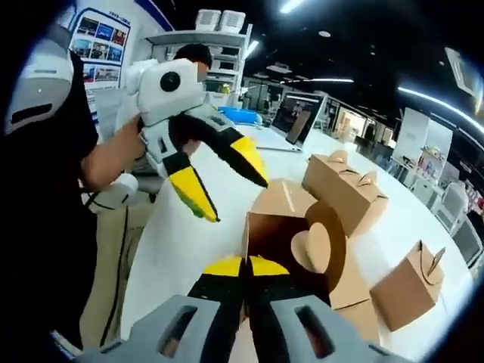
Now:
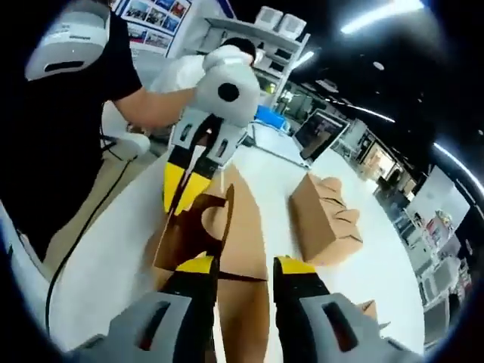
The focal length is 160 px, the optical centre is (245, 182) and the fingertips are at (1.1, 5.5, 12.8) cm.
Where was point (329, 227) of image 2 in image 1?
[360, 195]
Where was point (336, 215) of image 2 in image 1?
[359, 183]
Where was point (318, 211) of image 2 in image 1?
[343, 185]
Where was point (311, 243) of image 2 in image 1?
[345, 216]
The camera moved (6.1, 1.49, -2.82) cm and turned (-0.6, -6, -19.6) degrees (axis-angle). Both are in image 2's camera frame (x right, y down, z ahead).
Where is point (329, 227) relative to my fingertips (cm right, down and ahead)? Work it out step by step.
Same point in image 1: (360, 195)
Lens distortion: too large to triangulate
Estimated depth ~ 22.7 cm
Right of the camera ~ 13.6 cm
Down from the camera ~ 7.2 cm
Offset = (right, down, depth) - fingertips = (13.6, 7.2, 22.7) - (1.1, 5.5, 12.8) = (12.5, 1.7, 9.9) cm
Between the fingers? no
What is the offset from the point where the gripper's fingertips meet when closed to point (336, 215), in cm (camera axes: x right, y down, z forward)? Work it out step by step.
Same point in image 1: (359, 183)
Lens distortion: too large to triangulate
Estimated depth ~ 24.4 cm
Right of the camera ~ 15.9 cm
Down from the camera ~ 5.8 cm
Offset = (right, down, depth) - fingertips = (15.9, 5.8, 24.4) - (1.1, 5.5, 12.8) = (14.8, 0.3, 11.6) cm
Between the fingers? no
